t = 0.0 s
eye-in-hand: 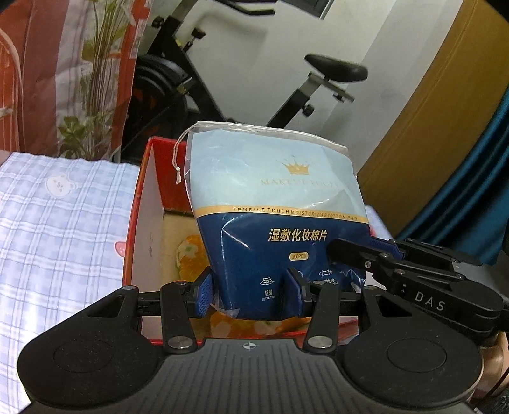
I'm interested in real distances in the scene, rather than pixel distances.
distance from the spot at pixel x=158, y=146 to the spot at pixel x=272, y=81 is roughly 98.6 cm
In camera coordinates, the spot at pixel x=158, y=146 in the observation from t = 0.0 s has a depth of 26.1 cm.
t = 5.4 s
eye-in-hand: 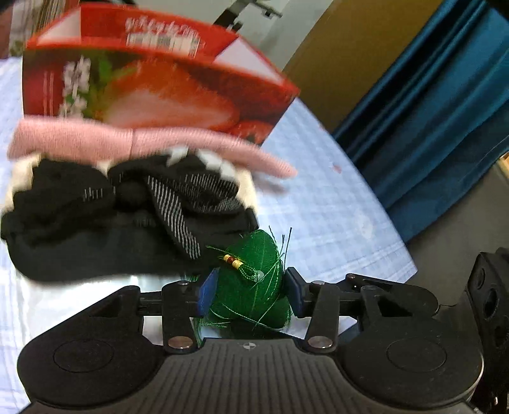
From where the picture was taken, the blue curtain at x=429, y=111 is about 52.9 cm away.
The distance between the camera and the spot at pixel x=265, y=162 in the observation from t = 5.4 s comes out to 26.9 cm.
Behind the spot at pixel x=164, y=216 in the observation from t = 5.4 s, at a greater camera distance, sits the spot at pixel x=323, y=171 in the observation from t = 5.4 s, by 26.6 cm.
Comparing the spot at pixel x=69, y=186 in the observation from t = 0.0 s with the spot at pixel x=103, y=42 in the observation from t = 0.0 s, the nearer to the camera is the spot at pixel x=69, y=186 in the observation from t = 0.0 s.
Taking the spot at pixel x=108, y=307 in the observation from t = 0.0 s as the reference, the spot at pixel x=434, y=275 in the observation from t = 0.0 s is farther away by 3.1 cm.
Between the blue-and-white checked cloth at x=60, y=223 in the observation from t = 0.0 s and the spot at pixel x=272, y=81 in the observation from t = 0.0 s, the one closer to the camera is the blue-and-white checked cloth at x=60, y=223 in the observation from t = 0.0 s.
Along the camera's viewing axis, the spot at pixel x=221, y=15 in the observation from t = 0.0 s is 81.0 cm out.
